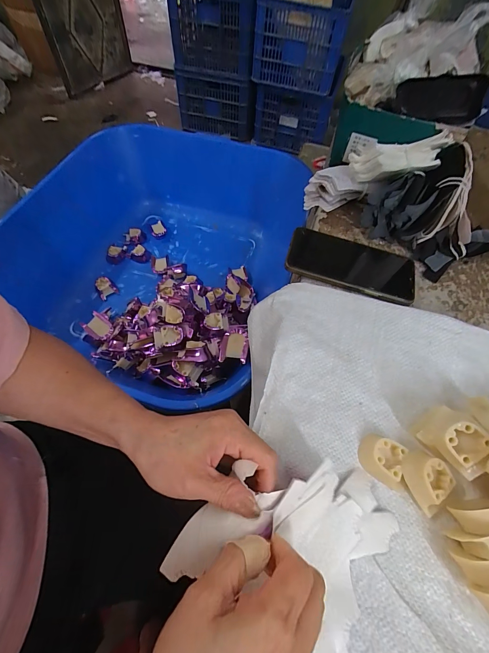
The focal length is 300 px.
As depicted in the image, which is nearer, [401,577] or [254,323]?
[401,577]

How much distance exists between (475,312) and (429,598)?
1.019ft

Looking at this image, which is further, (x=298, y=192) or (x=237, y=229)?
(x=237, y=229)

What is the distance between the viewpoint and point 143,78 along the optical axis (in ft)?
6.802

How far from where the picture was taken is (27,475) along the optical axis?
301mm

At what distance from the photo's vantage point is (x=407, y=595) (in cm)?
23.1

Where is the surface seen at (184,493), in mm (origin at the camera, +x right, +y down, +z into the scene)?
(-41, 114, 206)

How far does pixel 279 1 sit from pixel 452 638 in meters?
2.236

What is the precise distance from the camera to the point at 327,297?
0.362 m

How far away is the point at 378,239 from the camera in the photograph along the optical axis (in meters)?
0.429

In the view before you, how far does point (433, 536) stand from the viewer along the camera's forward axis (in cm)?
25.3

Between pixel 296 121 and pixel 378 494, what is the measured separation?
6.625 feet

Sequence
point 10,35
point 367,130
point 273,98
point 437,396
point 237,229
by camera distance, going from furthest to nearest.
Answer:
point 10,35 → point 273,98 → point 237,229 → point 367,130 → point 437,396

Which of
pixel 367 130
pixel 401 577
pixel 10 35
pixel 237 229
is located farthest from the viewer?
pixel 10 35

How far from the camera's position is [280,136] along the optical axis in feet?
6.002

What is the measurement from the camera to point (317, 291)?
0.365 m

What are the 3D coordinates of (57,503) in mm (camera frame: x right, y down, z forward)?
(-226, 214, 367)

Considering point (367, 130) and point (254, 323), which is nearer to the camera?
point (254, 323)

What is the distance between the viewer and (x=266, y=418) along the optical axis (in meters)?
0.294

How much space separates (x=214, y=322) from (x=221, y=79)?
5.620ft

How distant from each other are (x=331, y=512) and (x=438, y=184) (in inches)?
16.55

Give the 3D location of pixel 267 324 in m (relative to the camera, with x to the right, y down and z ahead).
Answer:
(0.027, -0.003, 0.363)

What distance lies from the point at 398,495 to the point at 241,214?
666 millimetres
